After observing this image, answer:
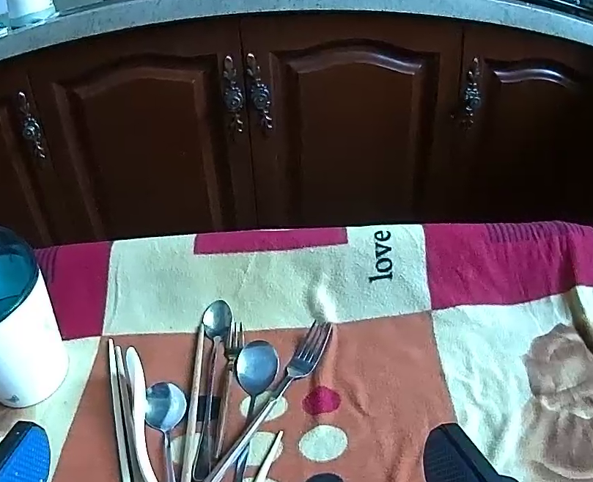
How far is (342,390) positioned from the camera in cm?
38.3

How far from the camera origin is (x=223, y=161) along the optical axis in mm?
861

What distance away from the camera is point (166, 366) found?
1.328 ft

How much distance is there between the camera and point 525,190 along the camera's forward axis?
3.053 ft

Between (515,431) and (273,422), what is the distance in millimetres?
215

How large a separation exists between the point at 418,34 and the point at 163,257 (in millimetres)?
600

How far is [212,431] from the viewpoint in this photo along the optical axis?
345mm

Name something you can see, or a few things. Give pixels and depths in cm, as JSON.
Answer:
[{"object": "utensils", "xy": [204, 425], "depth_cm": 35.0}]

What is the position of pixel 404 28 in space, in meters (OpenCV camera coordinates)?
(0.202, -0.379, 0.730)

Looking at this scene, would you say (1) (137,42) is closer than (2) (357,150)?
Yes

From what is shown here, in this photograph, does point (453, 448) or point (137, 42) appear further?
point (137, 42)

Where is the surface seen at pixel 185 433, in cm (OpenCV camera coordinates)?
(-9.1, 16.0, 34.5)

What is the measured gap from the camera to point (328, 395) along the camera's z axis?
37.6 centimetres

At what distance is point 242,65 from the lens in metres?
0.75

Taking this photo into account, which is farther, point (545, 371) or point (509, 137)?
point (509, 137)

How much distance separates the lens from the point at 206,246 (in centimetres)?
47.4

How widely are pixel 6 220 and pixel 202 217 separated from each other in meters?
0.46

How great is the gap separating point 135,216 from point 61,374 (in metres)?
0.57
